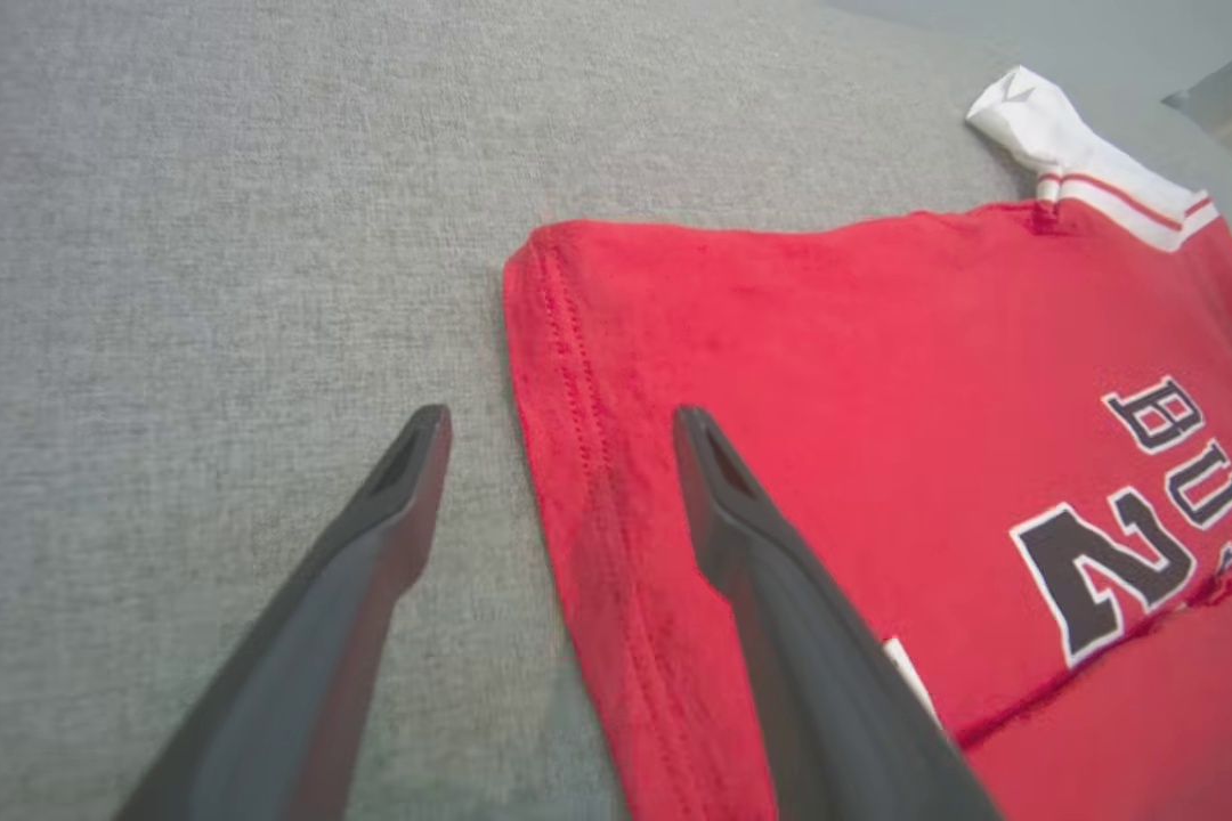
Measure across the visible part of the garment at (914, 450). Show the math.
Actual span: about 15.7 cm
Endpoints: (840, 229), (1006, 725)
Span in the image = sqrt((1006 - 840)^2 + (725 - 229)^2) = 523 px
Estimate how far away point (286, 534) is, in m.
0.12
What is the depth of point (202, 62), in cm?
15.5
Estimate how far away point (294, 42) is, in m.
0.17
